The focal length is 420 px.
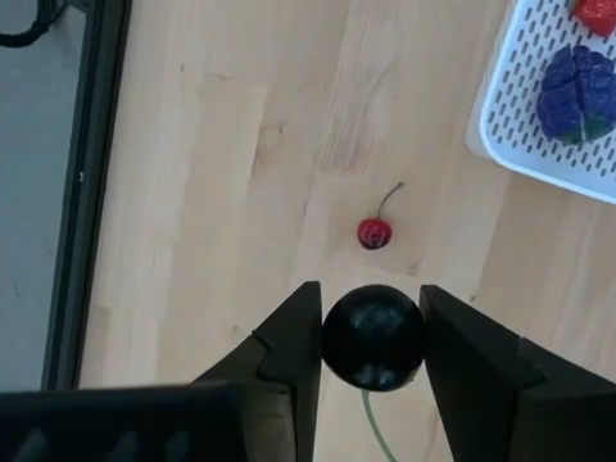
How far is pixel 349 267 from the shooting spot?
1.051ft

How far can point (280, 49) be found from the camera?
12.14 inches

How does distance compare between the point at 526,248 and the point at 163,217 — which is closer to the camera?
the point at 526,248

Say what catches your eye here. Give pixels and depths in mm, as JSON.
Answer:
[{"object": "small red berry", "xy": [375, 231], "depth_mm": 298}, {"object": "dark berry", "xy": [372, 336], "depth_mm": 92}]

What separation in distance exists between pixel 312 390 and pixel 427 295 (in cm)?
3.9

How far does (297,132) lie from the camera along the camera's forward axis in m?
0.314

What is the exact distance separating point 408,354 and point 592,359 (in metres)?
0.294

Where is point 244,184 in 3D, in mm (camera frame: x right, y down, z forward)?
(-48, -36, 325)

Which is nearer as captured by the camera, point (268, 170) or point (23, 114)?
point (268, 170)

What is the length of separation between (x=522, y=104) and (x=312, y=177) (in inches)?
6.30

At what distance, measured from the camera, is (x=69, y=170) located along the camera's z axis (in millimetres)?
329

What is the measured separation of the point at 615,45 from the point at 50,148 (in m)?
1.252

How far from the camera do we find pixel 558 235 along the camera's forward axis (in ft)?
0.957

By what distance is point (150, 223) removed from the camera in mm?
342

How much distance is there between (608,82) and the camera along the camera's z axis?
23.1 centimetres

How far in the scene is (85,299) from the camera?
357mm

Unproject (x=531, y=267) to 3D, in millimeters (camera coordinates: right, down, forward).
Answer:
(168, 27, 298)

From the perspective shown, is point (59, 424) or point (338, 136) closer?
point (59, 424)
